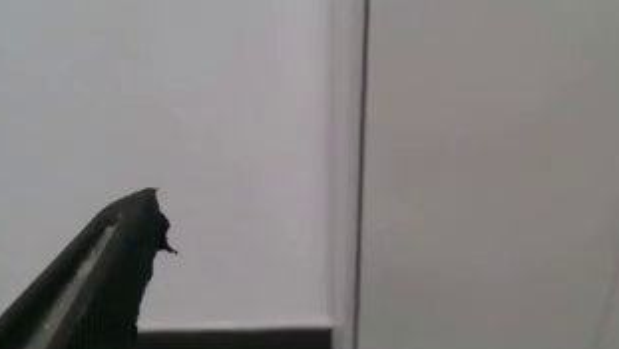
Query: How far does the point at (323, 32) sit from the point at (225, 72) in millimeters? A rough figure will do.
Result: 115 millimeters
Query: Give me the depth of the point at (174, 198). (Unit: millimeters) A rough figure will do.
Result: 773 millimeters
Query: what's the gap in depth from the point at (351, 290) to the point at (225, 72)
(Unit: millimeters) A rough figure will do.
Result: 182 millimeters
